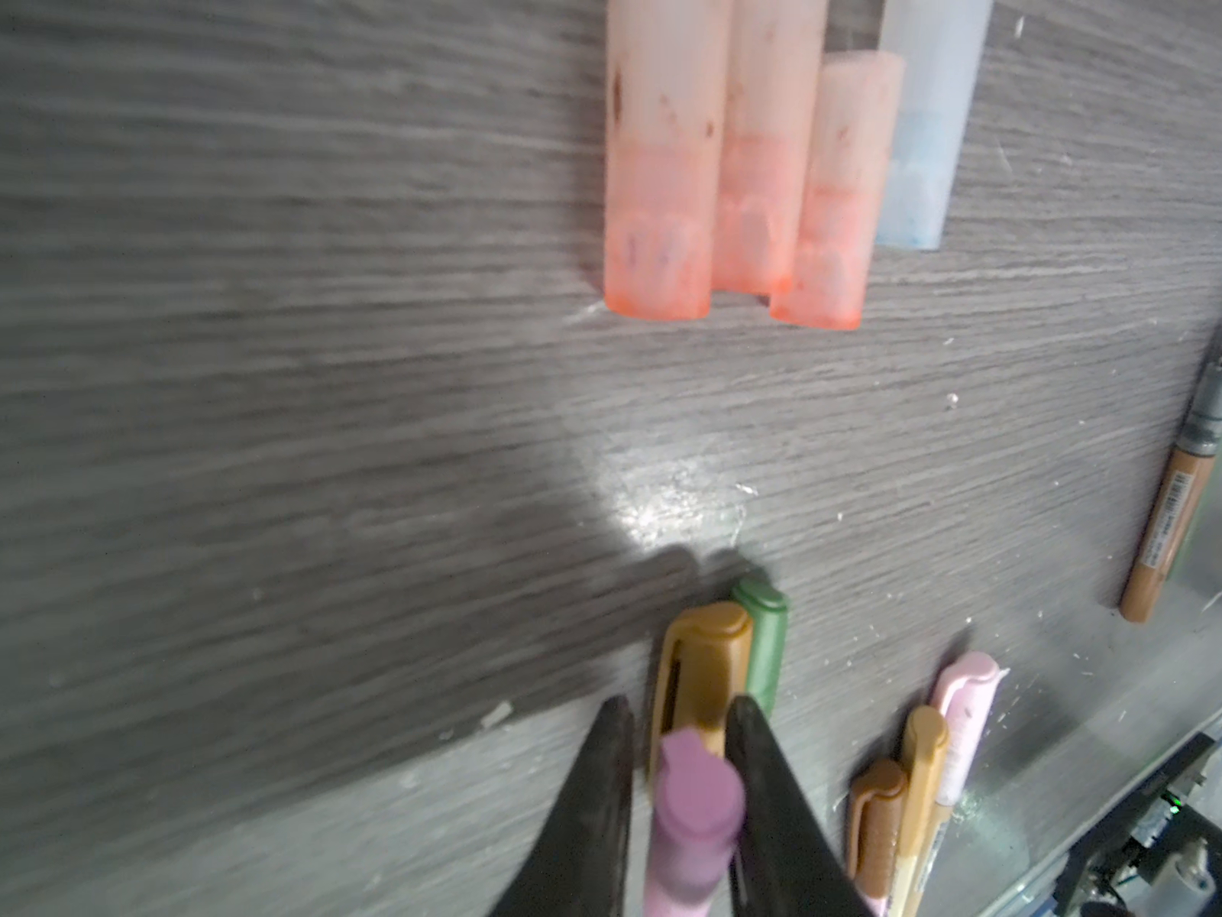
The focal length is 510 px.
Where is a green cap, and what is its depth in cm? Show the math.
Position in the image: (761, 600)
Edge pixels: (755, 577), (775, 698)
Span in the image = sqrt((775 - 755)^2 + (698 - 577)^2) = 123 px
Physical span: about 2.6 cm
Distance from the camera = focal length * physical span / span in the image = 510 * 2.6 / 123 = 10.8 cm
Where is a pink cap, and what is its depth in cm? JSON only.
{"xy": [699, 788], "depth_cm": 7.3}
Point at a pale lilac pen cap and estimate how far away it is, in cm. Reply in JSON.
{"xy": [970, 679], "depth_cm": 16.4}
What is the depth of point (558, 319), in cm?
7.6
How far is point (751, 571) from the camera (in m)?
0.113
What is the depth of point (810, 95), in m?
0.069
